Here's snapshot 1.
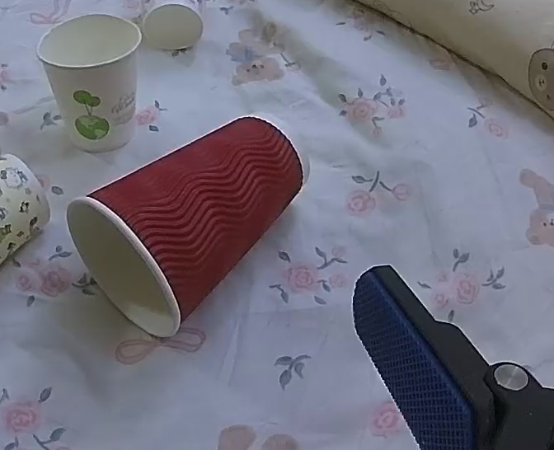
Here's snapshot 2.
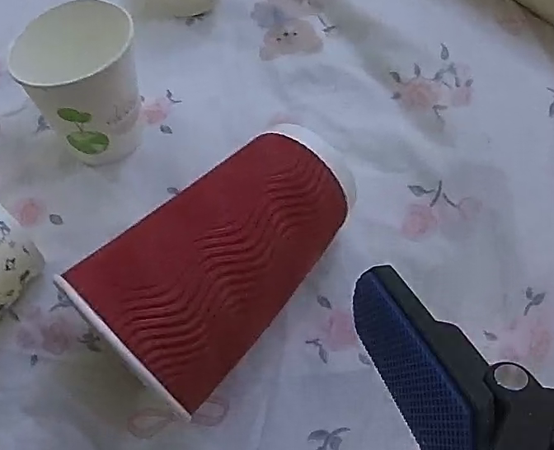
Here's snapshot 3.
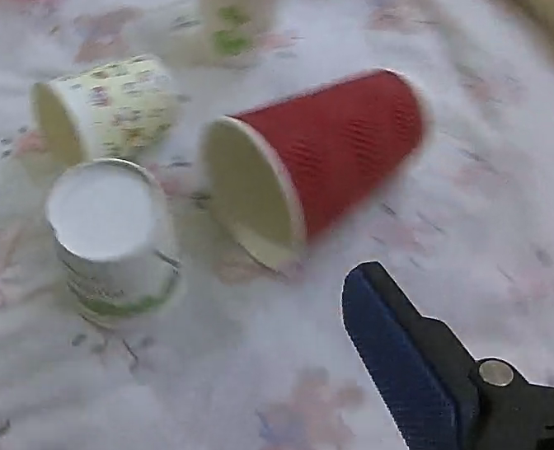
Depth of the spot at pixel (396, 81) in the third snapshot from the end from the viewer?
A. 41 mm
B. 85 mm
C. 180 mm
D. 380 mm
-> D
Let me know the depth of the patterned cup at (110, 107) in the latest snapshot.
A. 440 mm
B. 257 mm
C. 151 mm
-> B
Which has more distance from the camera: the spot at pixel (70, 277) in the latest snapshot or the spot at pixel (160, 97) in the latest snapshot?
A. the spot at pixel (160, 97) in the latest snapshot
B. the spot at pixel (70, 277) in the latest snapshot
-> A
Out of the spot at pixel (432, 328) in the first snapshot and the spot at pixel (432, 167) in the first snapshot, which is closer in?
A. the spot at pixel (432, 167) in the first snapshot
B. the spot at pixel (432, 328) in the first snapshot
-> B
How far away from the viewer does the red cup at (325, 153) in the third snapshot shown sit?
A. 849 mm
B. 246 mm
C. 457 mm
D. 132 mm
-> B
